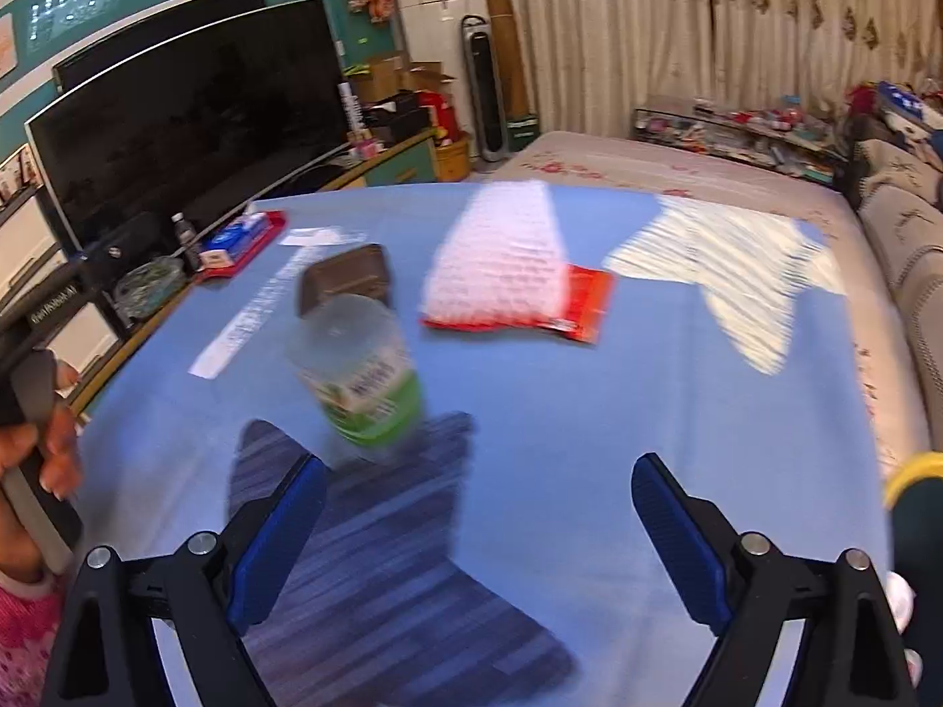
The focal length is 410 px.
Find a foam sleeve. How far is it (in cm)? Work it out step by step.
Location: (496, 260)
Endpoints: (434, 259), (566, 254)
Apparent size = √((566 - 434)² + (259 - 254)²) = 132 px
Real size ≈ 8.9 cm
Depth = focal length · real size / apparent size = 410 · 8.9 / 132 = 27.6 cm
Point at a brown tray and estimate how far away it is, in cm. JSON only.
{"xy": [348, 283], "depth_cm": 29.1}
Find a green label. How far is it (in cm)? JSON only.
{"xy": [366, 380], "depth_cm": 16.6}
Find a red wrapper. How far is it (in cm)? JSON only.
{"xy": [585, 307], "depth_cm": 25.1}
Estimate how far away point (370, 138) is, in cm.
177.8
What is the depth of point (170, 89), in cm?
100.6
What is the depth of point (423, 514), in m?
0.18
